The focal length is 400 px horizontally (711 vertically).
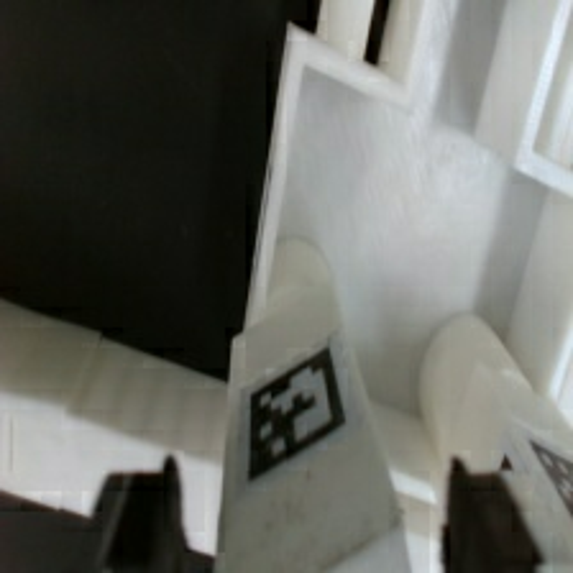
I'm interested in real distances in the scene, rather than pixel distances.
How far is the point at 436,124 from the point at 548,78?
0.110ft

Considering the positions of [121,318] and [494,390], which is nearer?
[494,390]

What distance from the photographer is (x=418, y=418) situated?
15.8 centimetres

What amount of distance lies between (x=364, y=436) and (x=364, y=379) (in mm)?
79

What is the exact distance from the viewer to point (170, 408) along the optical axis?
0.133 metres

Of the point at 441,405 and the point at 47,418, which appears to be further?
the point at 441,405

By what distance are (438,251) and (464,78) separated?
34 mm

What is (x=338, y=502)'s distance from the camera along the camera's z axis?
0.069 m

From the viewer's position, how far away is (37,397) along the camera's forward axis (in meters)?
0.119

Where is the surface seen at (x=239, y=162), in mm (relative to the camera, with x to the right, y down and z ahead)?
(-17, -22, 135)

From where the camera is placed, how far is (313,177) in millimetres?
137

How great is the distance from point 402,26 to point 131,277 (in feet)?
0.326

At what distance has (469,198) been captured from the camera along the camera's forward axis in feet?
0.464

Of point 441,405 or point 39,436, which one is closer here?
point 39,436

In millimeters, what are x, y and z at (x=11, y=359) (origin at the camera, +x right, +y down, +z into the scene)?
(-86, 14, 125)

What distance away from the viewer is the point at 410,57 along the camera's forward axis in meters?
0.106

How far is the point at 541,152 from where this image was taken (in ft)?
0.407

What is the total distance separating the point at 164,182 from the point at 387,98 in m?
0.074

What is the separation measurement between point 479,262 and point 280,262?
0.073 meters

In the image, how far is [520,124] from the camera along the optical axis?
113mm

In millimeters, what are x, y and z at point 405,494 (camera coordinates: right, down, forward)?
(40, 41, 140)
